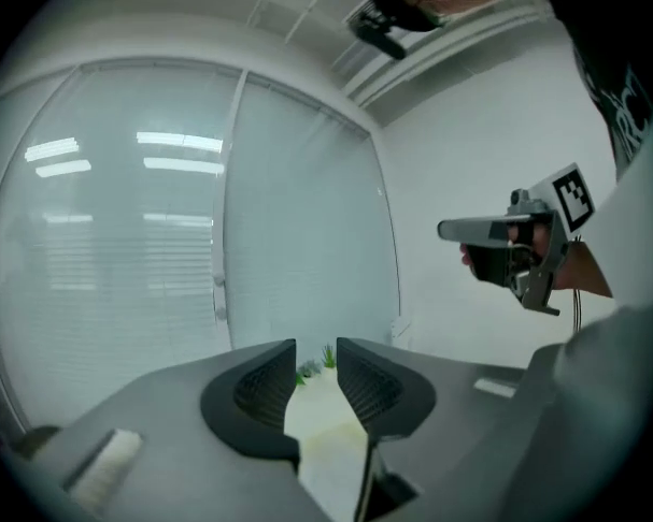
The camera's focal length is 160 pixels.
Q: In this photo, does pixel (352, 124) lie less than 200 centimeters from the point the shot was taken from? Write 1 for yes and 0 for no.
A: 1
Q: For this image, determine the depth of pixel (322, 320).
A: 67.0 centimeters
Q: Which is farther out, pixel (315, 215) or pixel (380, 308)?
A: pixel (380, 308)
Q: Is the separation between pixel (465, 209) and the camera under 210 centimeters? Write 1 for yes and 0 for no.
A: 1
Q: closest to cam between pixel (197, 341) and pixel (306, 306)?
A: pixel (197, 341)
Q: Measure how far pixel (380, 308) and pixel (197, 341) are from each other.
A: 91.7 centimeters
